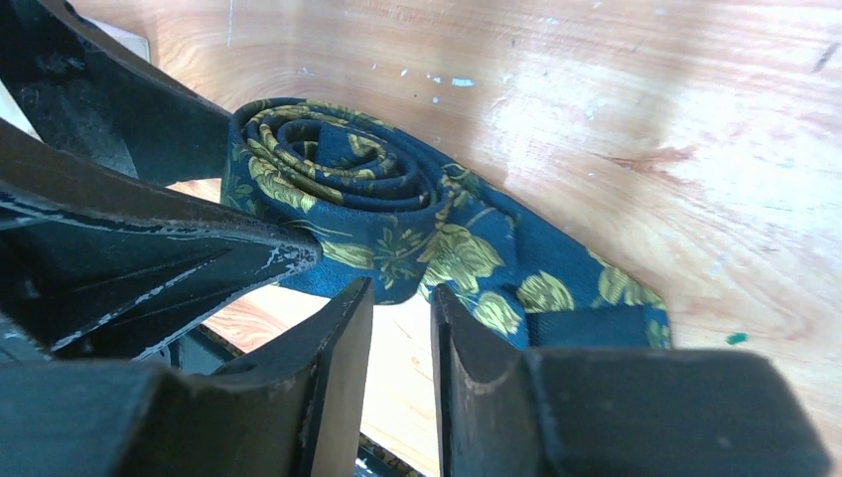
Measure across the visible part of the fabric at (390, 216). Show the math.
Physical size ≈ 14.7 cm
Edges: (224, 173), (632, 279)
Apparent size = √((632 - 224)² + (279 - 173)²) = 422 px
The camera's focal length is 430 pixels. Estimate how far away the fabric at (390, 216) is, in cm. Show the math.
Distance from the camera = focal length · physical size / apparent size = 430 · 14.7 / 422 = 15.0 cm
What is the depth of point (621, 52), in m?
0.135
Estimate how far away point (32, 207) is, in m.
0.077
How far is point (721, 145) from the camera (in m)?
0.130
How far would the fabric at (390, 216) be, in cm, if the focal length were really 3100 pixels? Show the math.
Distance from the camera = focal length · physical size / apparent size = 3100 · 14.7 / 422 = 108.0 cm
